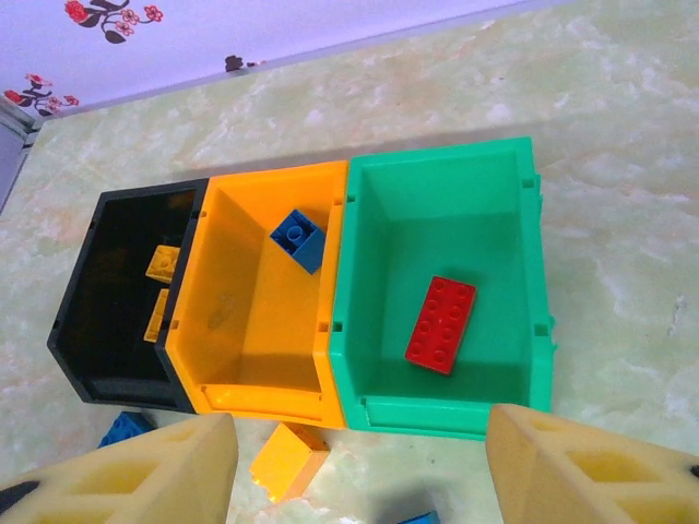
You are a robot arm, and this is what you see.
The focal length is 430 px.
- I need to know if the surface at (166, 442) is closer than 20cm to the camera.
1) Yes
2) No
- 1
- Checking: how far is the surface at (80, 386) from my camera right now?
1) 7.0cm
2) 11.9cm
3) 34.9cm
4) 20.4cm
- 3
- Give me the depth of the surface at (244, 407).
1) 95.9cm
2) 30.3cm
3) 53.9cm
- 2
- what is distance of the surface at (316, 203) to the camera
1) 34.5cm
2) 7.0cm
3) 12.0cm
4) 20.3cm
- 1
- Tell me if the surface at (30, 492) is nearer to the camera than 4cm.
1) No
2) Yes
- 1
